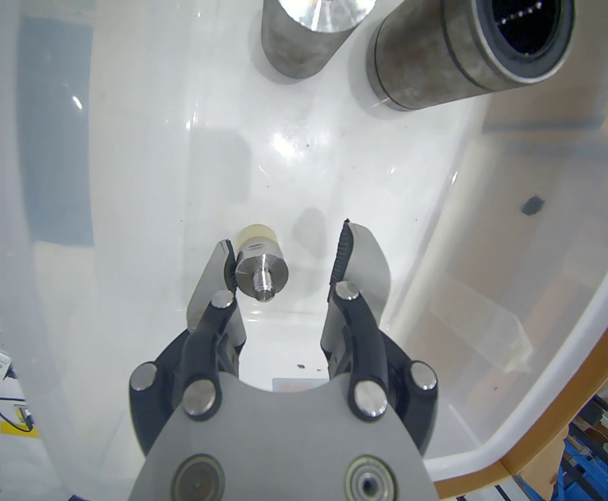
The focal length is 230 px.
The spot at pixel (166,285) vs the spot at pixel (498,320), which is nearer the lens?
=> It looks like the spot at pixel (498,320) is nearer.
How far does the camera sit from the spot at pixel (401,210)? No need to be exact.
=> Roughly 16 cm.
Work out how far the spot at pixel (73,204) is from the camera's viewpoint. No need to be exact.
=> That's 12 cm.
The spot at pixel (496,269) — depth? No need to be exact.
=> The depth is 12 cm.
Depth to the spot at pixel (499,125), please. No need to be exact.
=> Depth: 13 cm.
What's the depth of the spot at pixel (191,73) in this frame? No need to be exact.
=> About 11 cm from the camera.
